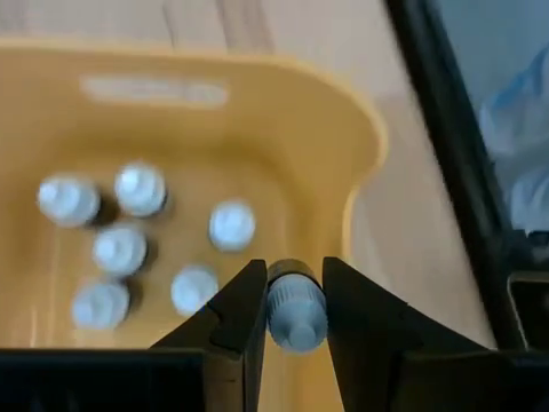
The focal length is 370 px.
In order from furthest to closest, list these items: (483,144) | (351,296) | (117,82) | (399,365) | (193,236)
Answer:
1. (483,144)
2. (193,236)
3. (117,82)
4. (351,296)
5. (399,365)

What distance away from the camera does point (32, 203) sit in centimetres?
15.8

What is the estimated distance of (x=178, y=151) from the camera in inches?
6.58

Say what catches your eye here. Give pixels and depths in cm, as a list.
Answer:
- orange tray (357, 137): 12.4 cm

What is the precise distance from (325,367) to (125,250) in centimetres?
9.4

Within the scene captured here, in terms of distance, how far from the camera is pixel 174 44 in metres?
0.192

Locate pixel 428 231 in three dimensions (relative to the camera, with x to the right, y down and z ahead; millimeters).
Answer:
(82, 14, 200)

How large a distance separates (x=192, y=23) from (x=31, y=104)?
10.5 centimetres

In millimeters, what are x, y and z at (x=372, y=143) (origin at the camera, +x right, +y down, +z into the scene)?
(31, -19, 117)

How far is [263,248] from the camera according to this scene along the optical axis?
181 millimetres

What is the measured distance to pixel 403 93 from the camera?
21.0 cm

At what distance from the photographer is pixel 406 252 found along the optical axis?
0.643 feet

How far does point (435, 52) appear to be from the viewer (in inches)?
8.39

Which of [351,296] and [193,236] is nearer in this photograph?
[351,296]

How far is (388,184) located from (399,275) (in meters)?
0.048

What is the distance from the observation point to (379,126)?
0.373 feet

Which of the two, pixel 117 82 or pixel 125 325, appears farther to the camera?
pixel 125 325

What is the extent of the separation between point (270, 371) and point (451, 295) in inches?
4.03
